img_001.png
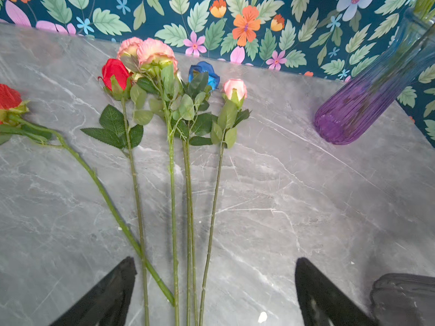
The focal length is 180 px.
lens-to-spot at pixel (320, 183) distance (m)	0.361
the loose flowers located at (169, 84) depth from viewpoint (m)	0.327
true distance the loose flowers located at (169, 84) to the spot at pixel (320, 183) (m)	0.338
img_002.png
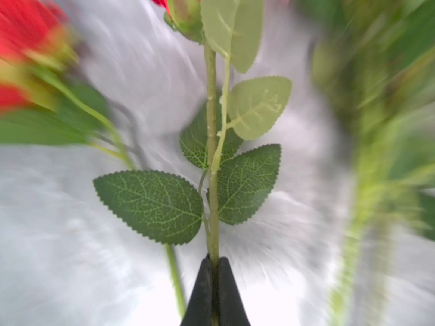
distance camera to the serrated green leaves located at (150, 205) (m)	0.088
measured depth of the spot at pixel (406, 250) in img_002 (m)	0.126
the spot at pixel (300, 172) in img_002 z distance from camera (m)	0.136
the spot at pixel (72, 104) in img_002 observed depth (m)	0.136
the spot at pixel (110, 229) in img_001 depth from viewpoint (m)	0.238
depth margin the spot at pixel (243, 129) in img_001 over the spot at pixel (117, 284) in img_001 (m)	0.310
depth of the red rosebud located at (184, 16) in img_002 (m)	0.088
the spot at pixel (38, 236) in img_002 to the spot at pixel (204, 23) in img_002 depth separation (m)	0.061
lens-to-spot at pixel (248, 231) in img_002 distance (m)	0.131
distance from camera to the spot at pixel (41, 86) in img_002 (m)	0.127
